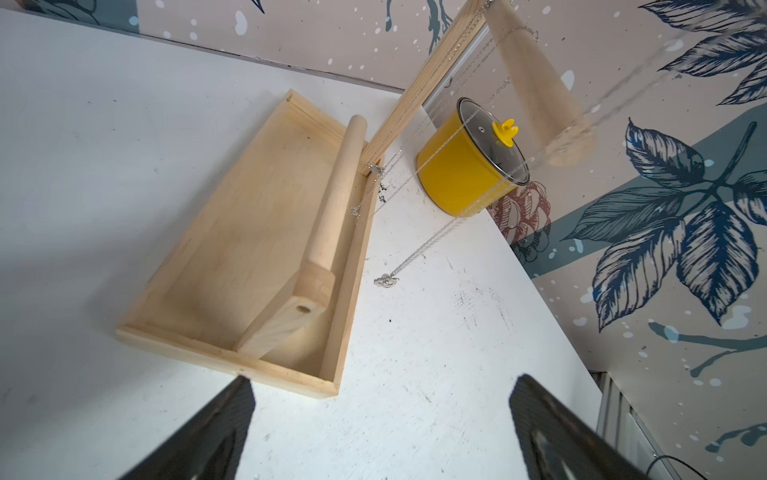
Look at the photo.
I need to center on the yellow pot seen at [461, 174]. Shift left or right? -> Should be right.
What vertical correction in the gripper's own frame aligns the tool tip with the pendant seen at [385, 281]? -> You'd move 11.4 centimeters down.
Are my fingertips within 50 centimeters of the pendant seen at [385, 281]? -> Yes
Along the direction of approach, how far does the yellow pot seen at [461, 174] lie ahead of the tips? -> It's 35.8 centimeters.
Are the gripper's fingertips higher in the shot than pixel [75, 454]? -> Yes.
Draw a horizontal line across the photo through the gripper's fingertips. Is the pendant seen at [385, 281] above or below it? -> In the photo, the pendant seen at [385, 281] is above the gripper's fingertips.
